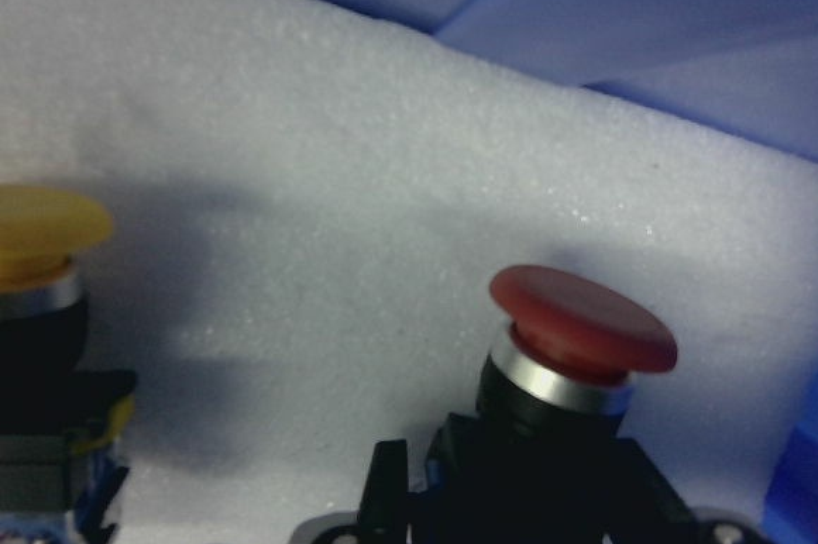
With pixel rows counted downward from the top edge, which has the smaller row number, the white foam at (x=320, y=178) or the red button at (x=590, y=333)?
the white foam
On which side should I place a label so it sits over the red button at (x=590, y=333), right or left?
right
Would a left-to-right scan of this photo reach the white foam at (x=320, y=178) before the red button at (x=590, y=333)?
yes
